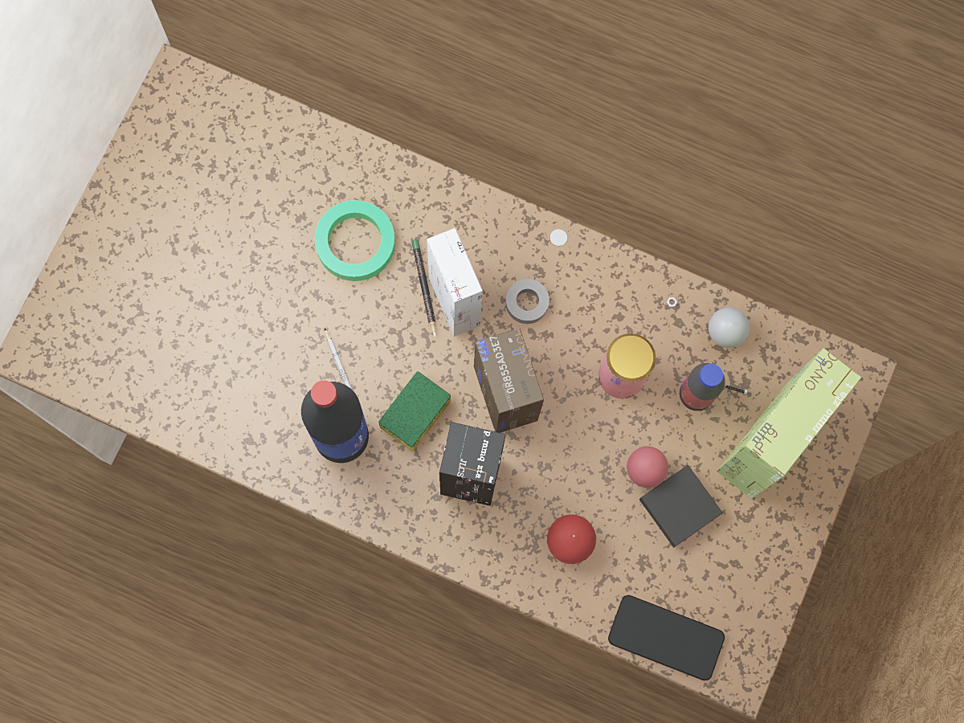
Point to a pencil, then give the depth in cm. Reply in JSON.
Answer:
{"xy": [337, 360], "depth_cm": 213.0}

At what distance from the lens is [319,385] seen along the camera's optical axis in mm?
1823

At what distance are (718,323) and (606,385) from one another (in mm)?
178

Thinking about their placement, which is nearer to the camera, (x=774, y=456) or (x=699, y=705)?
(x=774, y=456)

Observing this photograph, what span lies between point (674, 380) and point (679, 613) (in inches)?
12.71

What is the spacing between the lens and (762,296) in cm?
300.9

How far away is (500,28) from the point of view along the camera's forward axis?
122.97 inches

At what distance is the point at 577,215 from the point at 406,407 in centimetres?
105.8

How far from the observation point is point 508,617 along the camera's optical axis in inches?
112.69

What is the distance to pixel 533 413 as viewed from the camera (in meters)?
2.050

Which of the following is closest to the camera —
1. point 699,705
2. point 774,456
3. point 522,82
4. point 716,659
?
point 774,456

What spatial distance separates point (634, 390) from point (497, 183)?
1062 mm

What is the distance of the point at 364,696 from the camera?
2826mm

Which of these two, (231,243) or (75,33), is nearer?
(75,33)

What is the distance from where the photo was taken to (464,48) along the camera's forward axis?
3.112 meters

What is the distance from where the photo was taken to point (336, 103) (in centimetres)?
308.1

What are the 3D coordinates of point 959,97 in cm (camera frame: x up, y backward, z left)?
(53.7, -310.9, -97.2)

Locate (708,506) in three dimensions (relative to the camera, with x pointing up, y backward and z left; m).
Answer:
(-0.198, -2.081, -0.308)

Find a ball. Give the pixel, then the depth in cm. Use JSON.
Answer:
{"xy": [647, 467], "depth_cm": 205.7}
